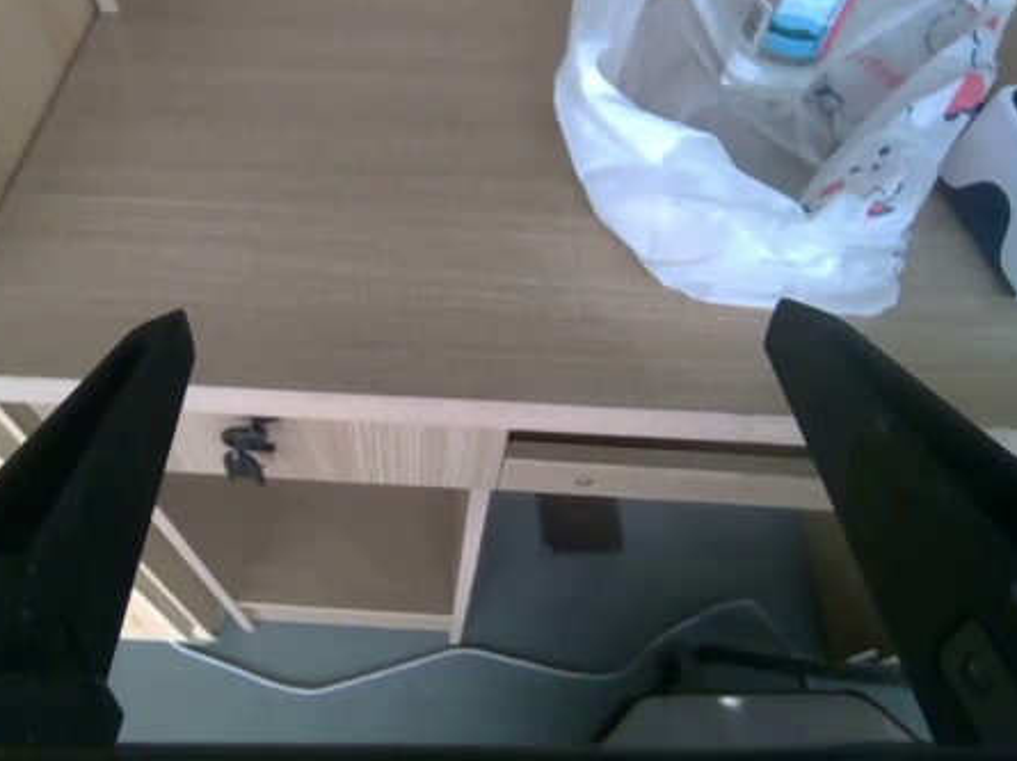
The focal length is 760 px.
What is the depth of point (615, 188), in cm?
41.5
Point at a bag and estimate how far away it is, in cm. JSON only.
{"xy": [698, 158], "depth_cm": 38.4}
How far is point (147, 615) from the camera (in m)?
0.84
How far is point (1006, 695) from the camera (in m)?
0.08
